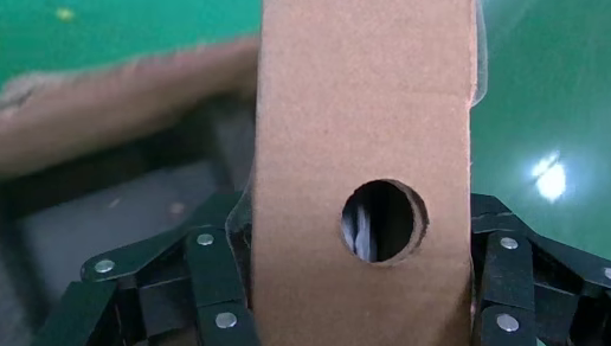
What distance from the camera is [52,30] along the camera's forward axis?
0.518 metres

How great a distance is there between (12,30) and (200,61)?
0.766 ft

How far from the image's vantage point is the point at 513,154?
0.650 metres

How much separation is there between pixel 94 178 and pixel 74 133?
102mm

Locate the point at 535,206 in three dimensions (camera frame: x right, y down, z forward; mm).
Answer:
(296, 43, 652)

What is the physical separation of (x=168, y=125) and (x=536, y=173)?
458 mm

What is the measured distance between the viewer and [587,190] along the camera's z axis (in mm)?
667

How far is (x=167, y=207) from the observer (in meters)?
0.585

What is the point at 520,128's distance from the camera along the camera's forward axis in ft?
2.145

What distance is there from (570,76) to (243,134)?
44.5 cm

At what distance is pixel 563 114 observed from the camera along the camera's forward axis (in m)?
0.666

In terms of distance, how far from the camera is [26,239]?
1.715ft

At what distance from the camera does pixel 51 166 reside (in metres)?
0.524

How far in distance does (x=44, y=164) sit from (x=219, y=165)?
17.1 cm

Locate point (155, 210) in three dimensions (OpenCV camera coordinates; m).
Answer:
(-0.166, 0.041, 0.582)

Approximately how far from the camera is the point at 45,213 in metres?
0.543

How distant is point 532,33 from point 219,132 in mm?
429

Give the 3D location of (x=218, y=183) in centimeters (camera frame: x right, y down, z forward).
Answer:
(-9.6, 1.1, 57.9)
